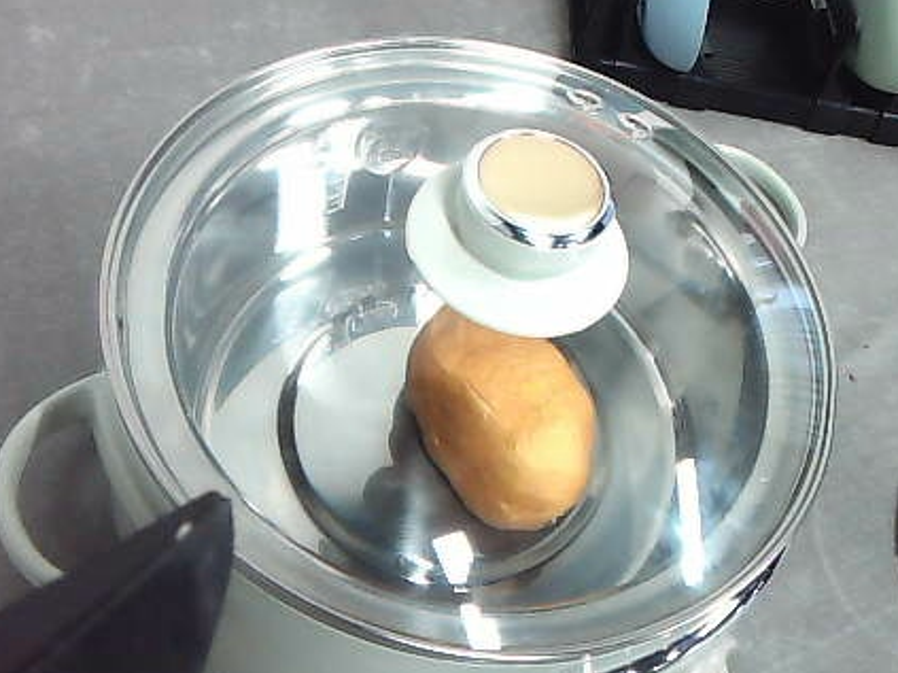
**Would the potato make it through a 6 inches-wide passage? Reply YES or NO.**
YES

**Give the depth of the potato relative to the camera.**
13.6 inches

